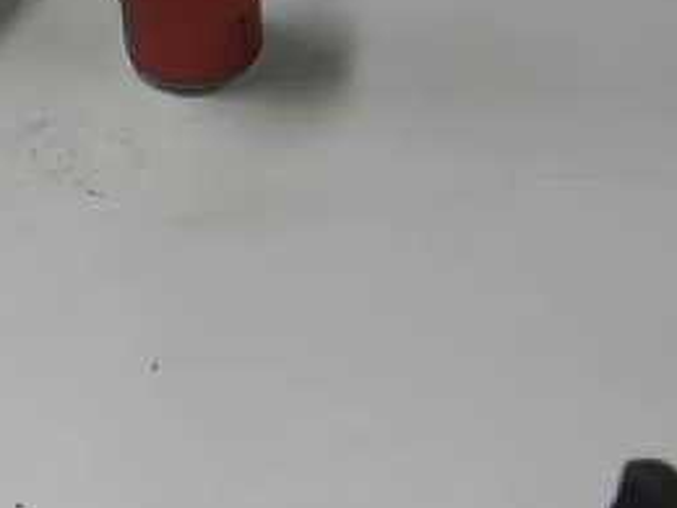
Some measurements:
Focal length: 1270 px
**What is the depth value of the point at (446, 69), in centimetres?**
~53.0cm

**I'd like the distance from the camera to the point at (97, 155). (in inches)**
~19.7in

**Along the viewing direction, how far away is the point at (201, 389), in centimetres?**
~42.0cm

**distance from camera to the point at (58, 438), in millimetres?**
~408mm

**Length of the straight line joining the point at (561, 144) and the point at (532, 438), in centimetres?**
~13.8cm

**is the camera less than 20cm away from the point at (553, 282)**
nope

